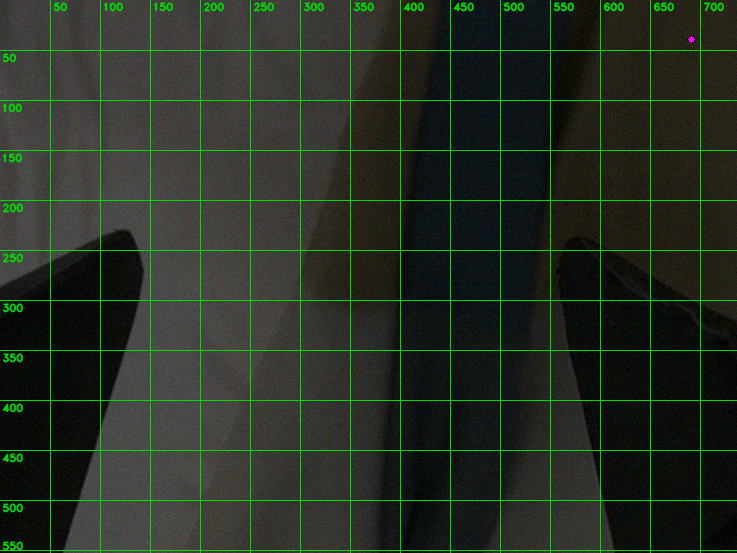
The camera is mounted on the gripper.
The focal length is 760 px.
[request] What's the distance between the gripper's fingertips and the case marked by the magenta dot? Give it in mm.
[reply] About 152 millimeters.
